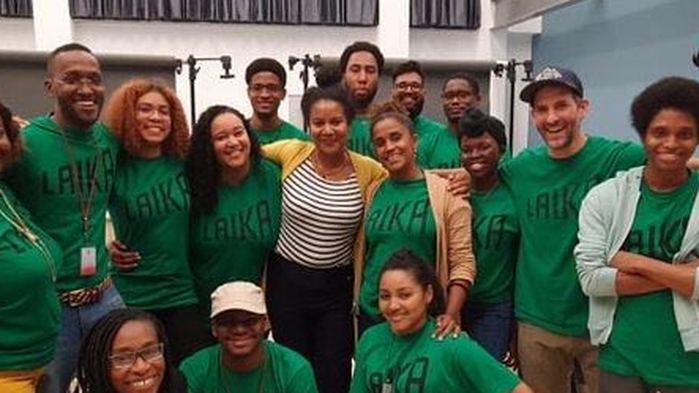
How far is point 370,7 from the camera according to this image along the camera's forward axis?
712cm

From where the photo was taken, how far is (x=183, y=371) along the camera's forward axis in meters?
1.76

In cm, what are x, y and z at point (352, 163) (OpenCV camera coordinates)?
(1, -10, 215)

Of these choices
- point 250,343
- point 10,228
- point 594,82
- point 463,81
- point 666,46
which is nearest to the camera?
point 10,228

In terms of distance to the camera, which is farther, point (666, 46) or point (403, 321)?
point (666, 46)

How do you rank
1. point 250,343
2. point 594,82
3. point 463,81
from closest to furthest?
point 250,343 < point 463,81 < point 594,82

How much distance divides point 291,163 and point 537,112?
80cm

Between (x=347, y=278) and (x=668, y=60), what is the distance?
476 centimetres

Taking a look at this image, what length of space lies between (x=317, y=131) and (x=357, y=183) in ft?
0.73

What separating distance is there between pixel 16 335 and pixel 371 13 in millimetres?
6226

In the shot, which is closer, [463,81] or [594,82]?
[463,81]

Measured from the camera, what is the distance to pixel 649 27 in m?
5.96

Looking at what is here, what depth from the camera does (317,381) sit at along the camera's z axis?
2.16 meters

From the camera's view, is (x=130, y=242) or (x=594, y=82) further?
(x=594, y=82)

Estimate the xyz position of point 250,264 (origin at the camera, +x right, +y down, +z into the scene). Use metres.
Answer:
(-0.32, 0.22, 2.04)

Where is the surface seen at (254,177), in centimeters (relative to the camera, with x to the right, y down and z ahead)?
(-30, -5, 207)

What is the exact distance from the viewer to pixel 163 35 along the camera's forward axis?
22.4ft

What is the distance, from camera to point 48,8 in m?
6.50

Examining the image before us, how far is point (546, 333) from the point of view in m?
1.96

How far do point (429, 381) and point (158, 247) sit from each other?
892 millimetres

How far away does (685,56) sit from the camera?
5.54m

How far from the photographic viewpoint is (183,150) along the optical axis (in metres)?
2.01

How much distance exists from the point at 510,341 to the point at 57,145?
60.2 inches
